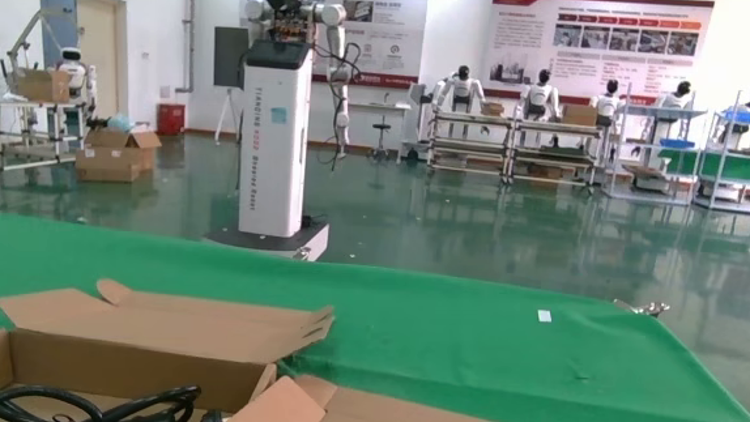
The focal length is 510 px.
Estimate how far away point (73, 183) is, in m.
4.516
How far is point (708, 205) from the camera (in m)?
5.351
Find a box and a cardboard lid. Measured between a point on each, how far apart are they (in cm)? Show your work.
Box: pixel (115, 156), depth ≈ 473.3 cm
Cardboard lid: pixel (235, 332), depth ≈ 55.6 cm
Offset in the image plane ≈ 225.8 cm
Depth offset = 473.3 - 55.6 = 417.7 cm
Straight-line distance = √(offset in the image plane² + depth offset²) = √(225.8² + 417.7²) = 474.8 cm
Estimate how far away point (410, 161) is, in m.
6.474
